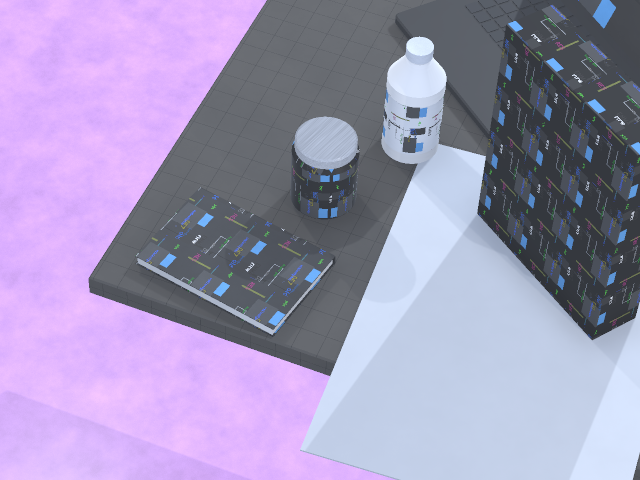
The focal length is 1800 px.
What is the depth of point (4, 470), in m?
2.568
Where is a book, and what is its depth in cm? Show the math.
Position in the image: (236, 261)
Edges: (166, 222), (305, 297)
Span in the image = √((305 − 166)² + (297 − 222)²) = 158 px
Actual span ≈ 17.9 cm
Depth = focal length × actual span / span in the image = 1800 × 17.9 / 158 = 203.9 cm
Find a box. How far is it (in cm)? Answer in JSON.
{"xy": [567, 169], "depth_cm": 179.3}
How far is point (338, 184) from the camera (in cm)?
194.2
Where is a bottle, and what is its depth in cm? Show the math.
Position in the image: (414, 104)
Edges: (385, 97), (443, 103)
Span in the image = √((443 − 385)² + (103 − 97)²) = 58 px
Actual span ≈ 6.4 cm
Depth = focal length × actual span / span in the image = 1800 × 6.4 / 58 = 198.6 cm
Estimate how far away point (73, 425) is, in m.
2.623
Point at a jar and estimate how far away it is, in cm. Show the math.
Position in the image: (324, 168)
Edges: (323, 218), (326, 117)
Span in the image = √((326 − 323)² + (218 − 117)²) = 101 px
Actual span ≈ 11.2 cm
Depth = focal length × actual span / span in the image = 1800 × 11.2 / 101 = 199.6 cm
